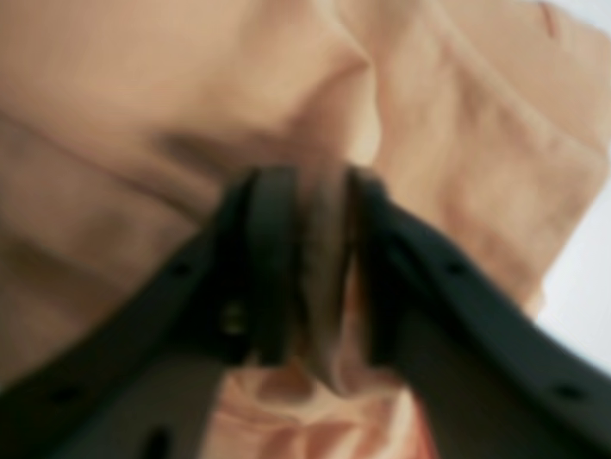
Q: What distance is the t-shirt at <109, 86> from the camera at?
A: 13.5 cm
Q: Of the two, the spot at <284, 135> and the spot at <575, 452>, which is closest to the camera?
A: the spot at <575, 452>
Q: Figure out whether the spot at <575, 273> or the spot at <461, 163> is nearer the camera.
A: the spot at <461, 163>
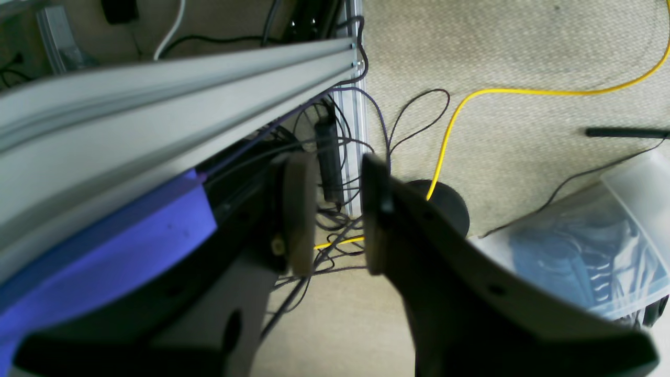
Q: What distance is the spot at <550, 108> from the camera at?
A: 53.0 cm
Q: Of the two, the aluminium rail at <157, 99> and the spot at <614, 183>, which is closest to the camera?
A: the aluminium rail at <157, 99>
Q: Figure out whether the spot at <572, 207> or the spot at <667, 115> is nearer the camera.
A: the spot at <667, 115>
